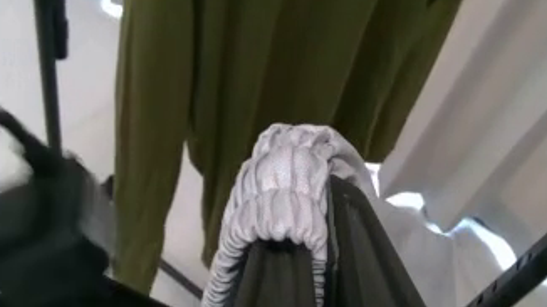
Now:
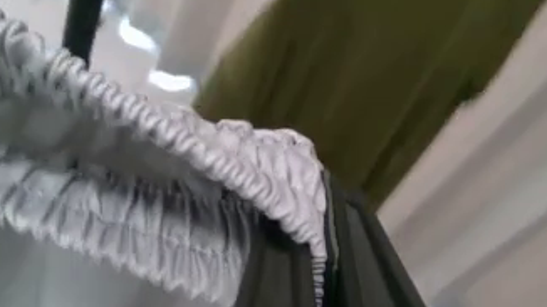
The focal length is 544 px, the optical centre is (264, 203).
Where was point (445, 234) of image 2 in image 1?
[469, 135]
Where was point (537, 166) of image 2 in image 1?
out of view
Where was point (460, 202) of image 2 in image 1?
[478, 98]
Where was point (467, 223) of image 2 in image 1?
[489, 119]
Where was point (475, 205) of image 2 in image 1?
[494, 97]
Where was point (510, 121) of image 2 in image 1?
out of view
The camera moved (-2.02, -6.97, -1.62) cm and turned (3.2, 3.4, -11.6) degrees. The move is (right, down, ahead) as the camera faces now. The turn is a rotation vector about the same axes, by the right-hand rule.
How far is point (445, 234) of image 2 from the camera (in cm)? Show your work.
Match in image 1: (469, 135)
Lens distortion: small
Without the rotation = (469, 135) rotated by (-3.2, -3.4, 11.6) degrees = (439, 205)
Shift in y = 205 - 234 = -29 px
Pixels from centre = 205 - 203 = 2 px
Depth = (focal length × move down - pixels from centre × move ahead) / shift = (544 × (-6.97) - 2 × (-1.62)) / (-29) = (-3791.68 - (-3.24)) / (-29) = -3788.44 / (-29) = 130.6 cm
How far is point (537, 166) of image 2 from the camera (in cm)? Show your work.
Match in image 1: out of view, so can't triangulate
Depth ≈ 108.4 cm
